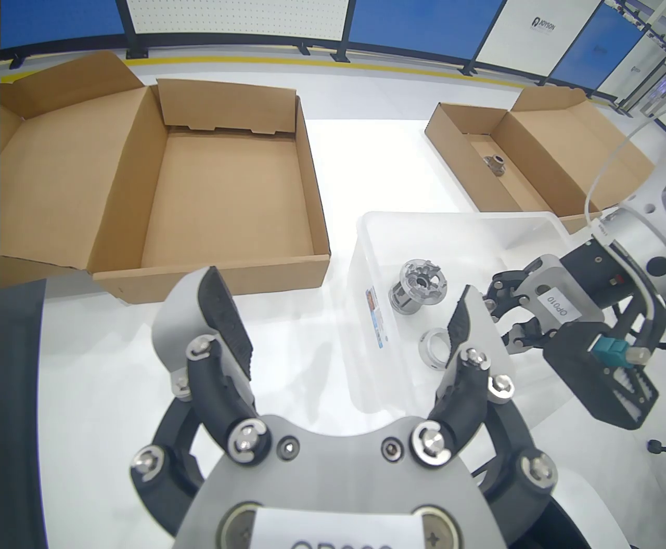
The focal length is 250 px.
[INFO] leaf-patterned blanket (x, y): Not in frame.
